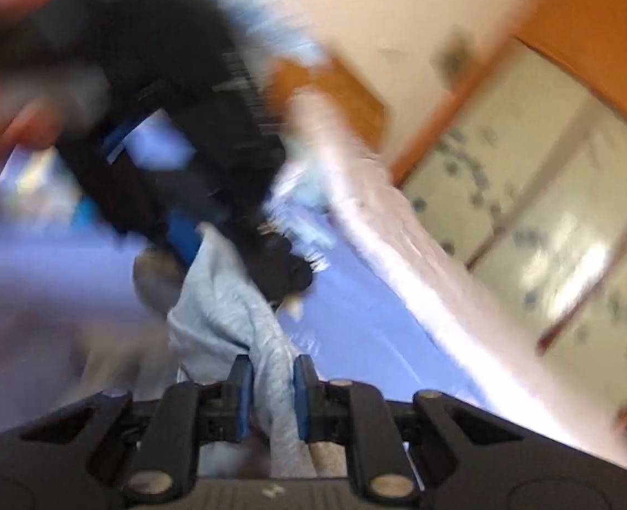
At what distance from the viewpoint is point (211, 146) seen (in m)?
0.162

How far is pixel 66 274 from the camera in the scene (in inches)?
10.11

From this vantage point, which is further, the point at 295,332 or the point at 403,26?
the point at 403,26

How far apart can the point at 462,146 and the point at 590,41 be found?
1189 millimetres

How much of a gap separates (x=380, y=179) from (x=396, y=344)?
78.6 centimetres

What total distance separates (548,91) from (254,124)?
267.6cm

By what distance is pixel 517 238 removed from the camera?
2187 millimetres

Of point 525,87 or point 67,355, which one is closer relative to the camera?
point 67,355

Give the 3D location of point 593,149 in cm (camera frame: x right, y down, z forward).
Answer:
(167.5, -63.0, 195.8)

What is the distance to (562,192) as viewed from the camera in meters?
2.052

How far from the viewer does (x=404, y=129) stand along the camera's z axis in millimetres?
2136

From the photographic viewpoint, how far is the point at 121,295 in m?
0.287

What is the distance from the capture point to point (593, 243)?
1.922 meters

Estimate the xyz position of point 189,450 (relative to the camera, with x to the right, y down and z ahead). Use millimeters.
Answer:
(-21, 34, 64)

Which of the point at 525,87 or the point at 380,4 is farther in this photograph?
the point at 525,87

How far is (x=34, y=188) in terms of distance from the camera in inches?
11.62

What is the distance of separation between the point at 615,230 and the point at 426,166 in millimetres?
1260
